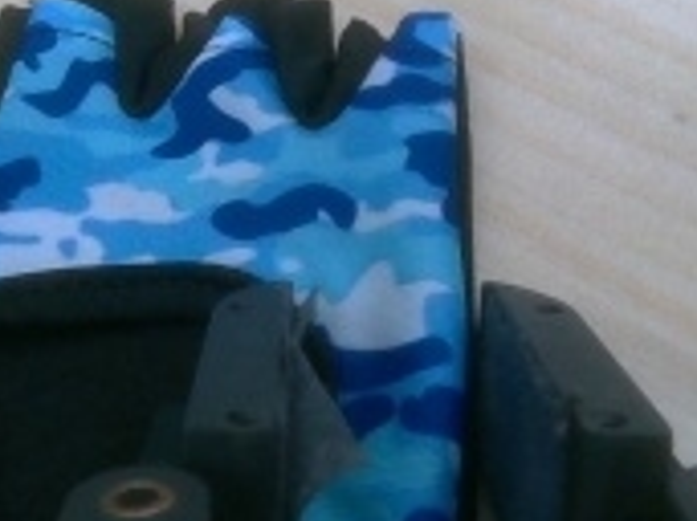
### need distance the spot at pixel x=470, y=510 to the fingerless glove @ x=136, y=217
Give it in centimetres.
Roughly 5 centimetres.

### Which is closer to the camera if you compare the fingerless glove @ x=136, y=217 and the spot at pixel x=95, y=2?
The fingerless glove @ x=136, y=217 is nearer.

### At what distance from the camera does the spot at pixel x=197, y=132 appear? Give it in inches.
The spot at pixel x=197, y=132 sits about 5 inches away.

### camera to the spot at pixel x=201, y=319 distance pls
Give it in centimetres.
Estimated at 10 centimetres.

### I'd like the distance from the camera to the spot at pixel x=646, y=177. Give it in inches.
Maybe 5 inches.

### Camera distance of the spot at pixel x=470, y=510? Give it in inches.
The camera is 4 inches from the spot at pixel x=470, y=510.

